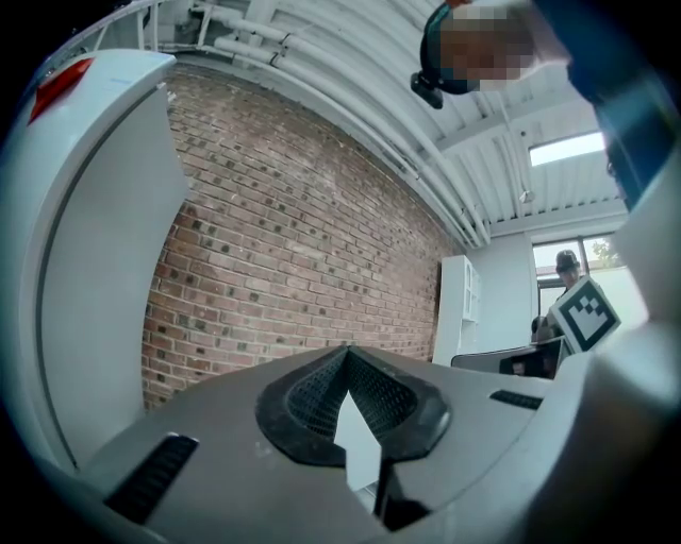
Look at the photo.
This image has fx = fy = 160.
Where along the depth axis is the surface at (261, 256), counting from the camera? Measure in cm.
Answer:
roughly 69.6 centimeters
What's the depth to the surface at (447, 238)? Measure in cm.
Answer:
roughly 195.3 centimeters
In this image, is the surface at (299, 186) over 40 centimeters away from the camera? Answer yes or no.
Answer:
yes
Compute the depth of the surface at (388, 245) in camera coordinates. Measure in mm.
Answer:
roughly 1207 millimeters
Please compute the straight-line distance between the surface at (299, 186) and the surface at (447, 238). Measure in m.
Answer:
roughly 2.007 meters
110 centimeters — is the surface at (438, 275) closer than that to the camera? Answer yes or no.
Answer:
no
